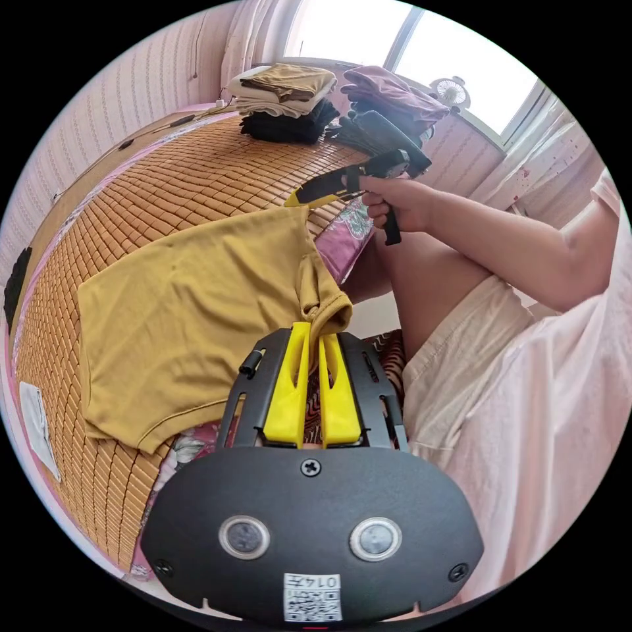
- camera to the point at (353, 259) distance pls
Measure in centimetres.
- 33.2 centimetres
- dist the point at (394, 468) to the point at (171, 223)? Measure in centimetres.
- 40.6 centimetres
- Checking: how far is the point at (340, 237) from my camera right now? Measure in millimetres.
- 305 millimetres
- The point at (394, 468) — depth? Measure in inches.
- 1.7 inches
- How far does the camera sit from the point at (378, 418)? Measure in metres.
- 0.064 metres
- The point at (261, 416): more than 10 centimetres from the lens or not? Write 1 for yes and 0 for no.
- 0
